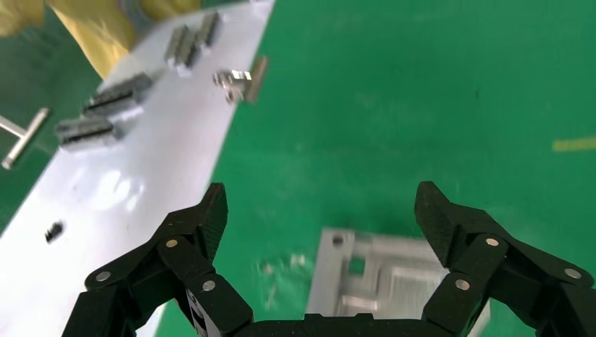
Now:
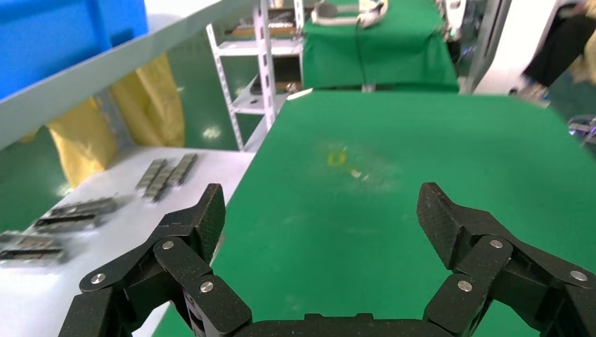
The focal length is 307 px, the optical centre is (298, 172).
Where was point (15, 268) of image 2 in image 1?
[82, 149]
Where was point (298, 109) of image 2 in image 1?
out of view
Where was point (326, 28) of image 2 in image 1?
out of view
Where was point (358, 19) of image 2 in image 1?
out of view
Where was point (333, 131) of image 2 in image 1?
out of view
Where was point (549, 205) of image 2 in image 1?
out of view
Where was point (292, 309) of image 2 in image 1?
[361, 108]
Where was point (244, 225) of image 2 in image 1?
[287, 45]
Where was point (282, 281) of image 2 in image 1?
[344, 87]
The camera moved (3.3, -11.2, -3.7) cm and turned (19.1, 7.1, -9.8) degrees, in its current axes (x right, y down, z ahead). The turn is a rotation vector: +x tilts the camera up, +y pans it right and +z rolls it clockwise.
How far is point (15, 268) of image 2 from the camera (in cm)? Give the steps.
Match in image 1: (82, 149)
Lens distortion: small
With the camera's turn undone = (82, 149) rotated by (-19.1, -7.1, 9.8) degrees = (15, 211)
Shift in y = 211 - 268 = -57 px
Pixels from centre = 211 - 172 = 39 px
Depth = (focal length · move down - pixels from centre · move ahead) / shift = (307 · (-11.2) - 39 · (-3.7)) / (-57) = (-3438.4 - (-144.3)) / (-57) = -3294.1 / (-57) = 57.8 cm
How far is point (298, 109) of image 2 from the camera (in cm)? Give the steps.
Match in image 1: out of view, so can't triangulate
Depth by eye ≈ 73.0 cm
